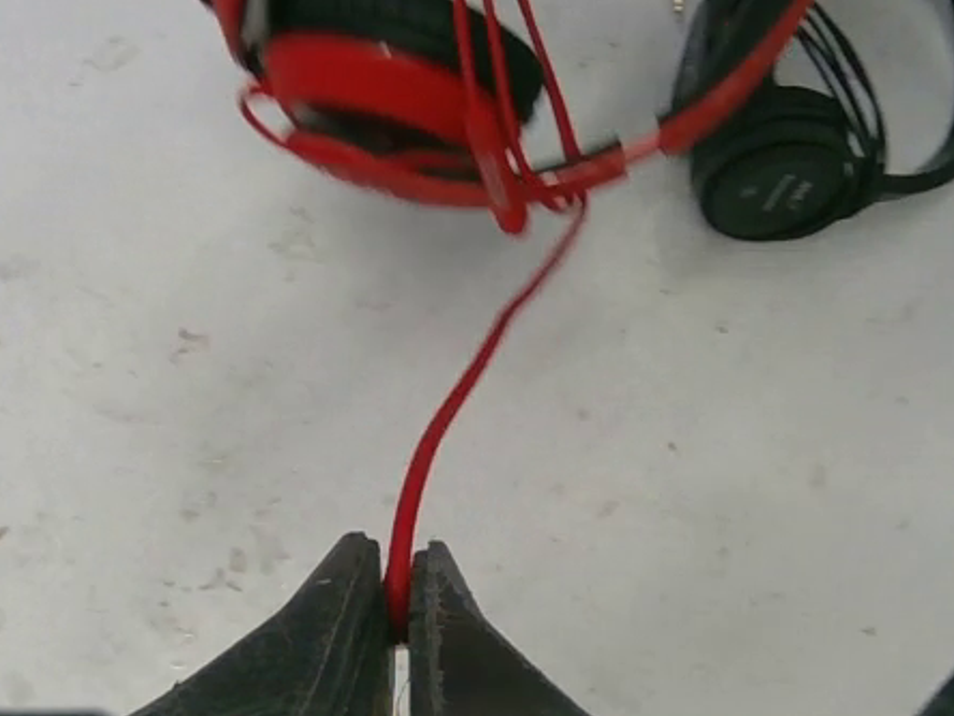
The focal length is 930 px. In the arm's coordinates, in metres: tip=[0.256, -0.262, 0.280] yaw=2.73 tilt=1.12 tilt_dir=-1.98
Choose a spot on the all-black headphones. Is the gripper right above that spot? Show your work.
All-black headphones: at (787, 170)
Going straight down, the gripper lands at: (426, 630)
Offset right in the picture ≈ 0.153 m
Offset up in the picture ≈ 0.191 m
Picture right, in the arm's axes = (cos(yaw), sin(yaw)) = (cos(2.73), sin(2.73)) = (-0.916, 0.400)
Picture up, in the arm's axes = (-sin(yaw), cos(yaw)) = (-0.400, -0.916)
Move = offset right × picture right + offset up × picture up = 0.153 × (-0.916, 0.400) + 0.191 × (-0.400, -0.916) = (-0.217, -0.114) m
Target = tip + move = (0.256, -0.262) + (-0.217, -0.114) = (0.039, -0.376) m
Length of the move = √((-0.217)² + (-0.114)²) = 0.245 m
Lined up (within 0.02 m)? 0.245 ≥ 0.02, so no
